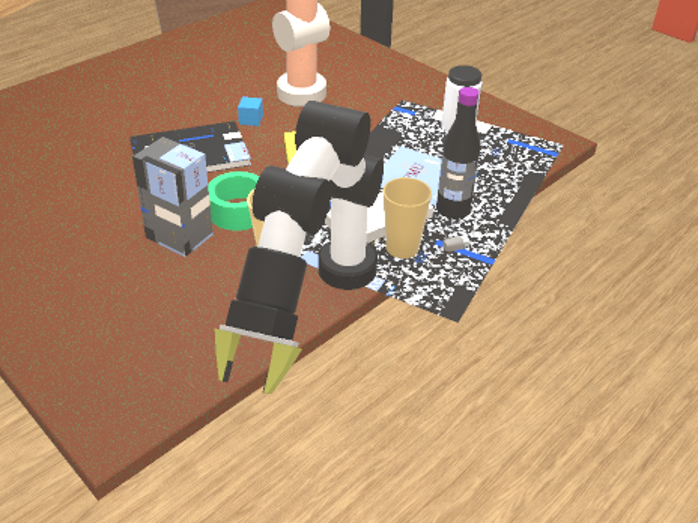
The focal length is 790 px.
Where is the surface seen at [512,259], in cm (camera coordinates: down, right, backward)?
(-0.9, 51.0, -251.0)

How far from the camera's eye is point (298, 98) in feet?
5.267

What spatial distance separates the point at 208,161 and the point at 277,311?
0.596 m

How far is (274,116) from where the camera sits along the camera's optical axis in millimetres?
1592

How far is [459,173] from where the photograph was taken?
1293 mm

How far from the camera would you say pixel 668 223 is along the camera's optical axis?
2.669 metres

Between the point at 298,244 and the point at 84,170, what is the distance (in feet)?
2.145

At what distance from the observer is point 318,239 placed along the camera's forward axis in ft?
4.284

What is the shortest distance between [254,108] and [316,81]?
170mm

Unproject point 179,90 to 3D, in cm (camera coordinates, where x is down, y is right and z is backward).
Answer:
(-36.3, -36.1, -166.0)

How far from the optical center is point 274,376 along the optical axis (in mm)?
927

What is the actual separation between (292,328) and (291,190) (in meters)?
0.165

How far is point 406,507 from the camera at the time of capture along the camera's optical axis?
1.859 m

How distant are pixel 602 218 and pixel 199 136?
1.635m

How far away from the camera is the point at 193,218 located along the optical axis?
4.072 ft

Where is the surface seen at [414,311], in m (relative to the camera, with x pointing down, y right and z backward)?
(0.144, 0.188, -2.324)

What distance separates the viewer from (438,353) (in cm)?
220.7
